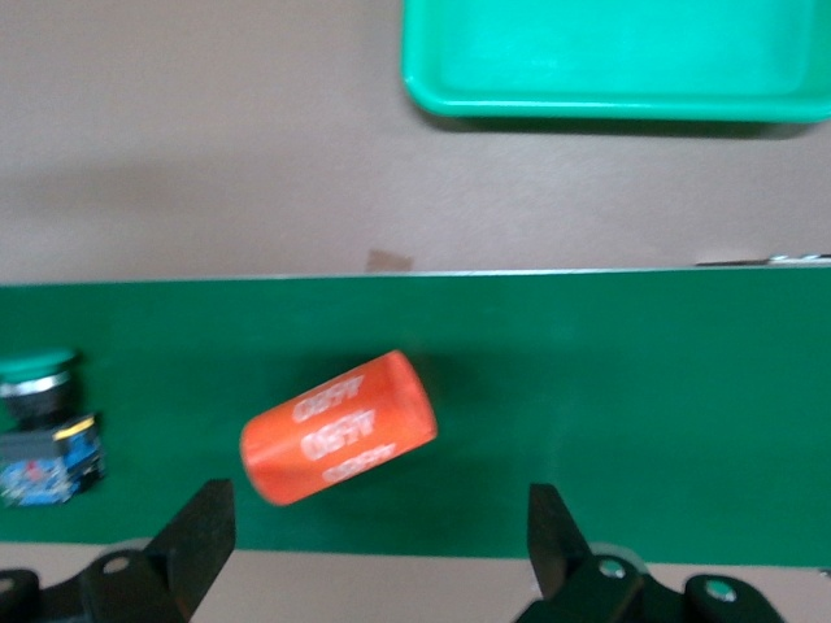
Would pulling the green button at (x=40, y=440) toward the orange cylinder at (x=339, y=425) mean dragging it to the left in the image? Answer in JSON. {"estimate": "no"}
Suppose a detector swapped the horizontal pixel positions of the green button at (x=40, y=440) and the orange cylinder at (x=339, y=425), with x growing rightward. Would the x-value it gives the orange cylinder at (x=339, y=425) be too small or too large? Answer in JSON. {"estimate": "too small"}
